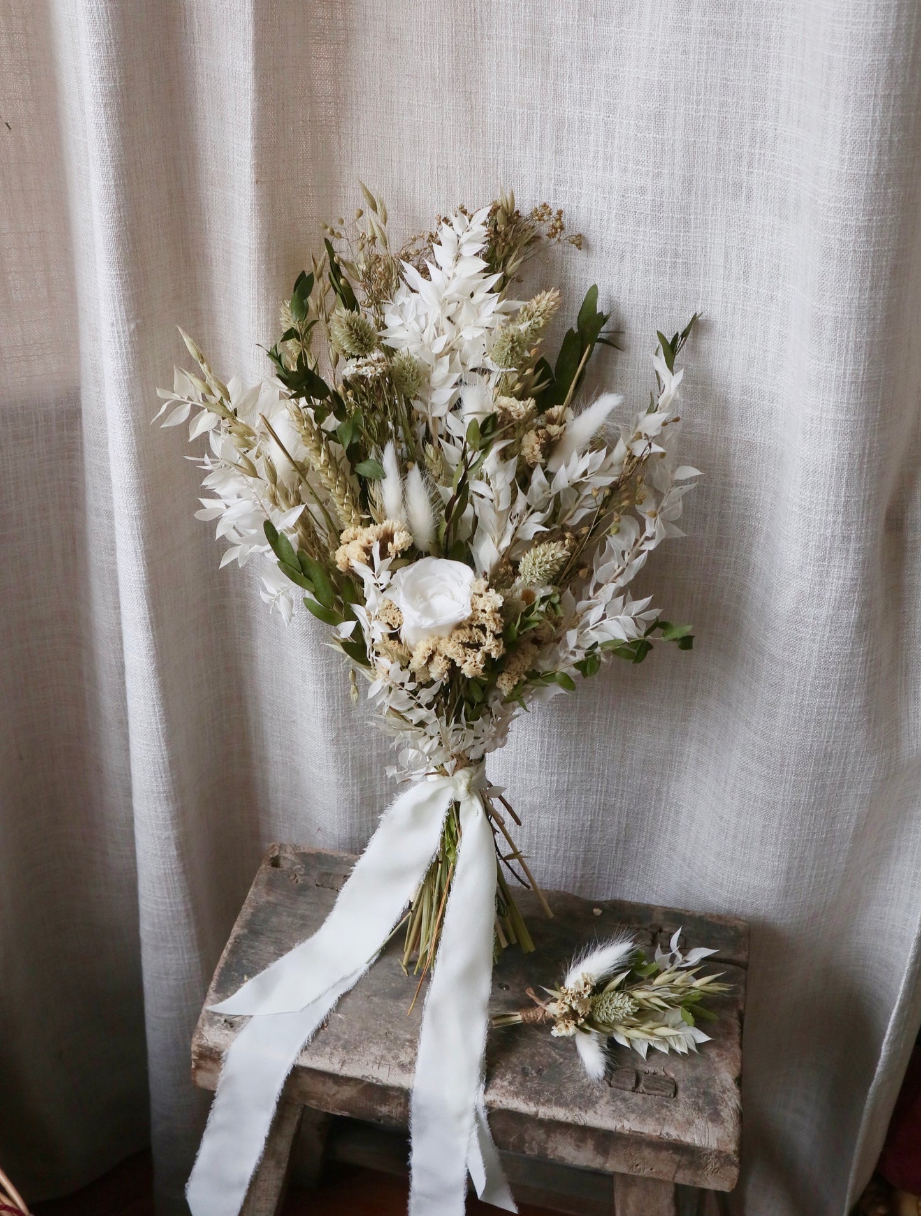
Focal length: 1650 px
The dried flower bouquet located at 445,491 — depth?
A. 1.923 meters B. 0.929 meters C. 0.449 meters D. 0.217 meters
B

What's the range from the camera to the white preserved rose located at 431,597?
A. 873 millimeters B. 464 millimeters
A

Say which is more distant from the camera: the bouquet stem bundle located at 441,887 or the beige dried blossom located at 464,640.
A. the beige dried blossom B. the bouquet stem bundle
B

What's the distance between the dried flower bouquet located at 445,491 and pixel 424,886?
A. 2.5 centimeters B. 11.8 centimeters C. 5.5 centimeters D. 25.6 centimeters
D

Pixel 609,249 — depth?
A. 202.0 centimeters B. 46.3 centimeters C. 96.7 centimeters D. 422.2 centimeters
C

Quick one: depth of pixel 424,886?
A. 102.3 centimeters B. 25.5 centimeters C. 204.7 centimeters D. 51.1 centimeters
A

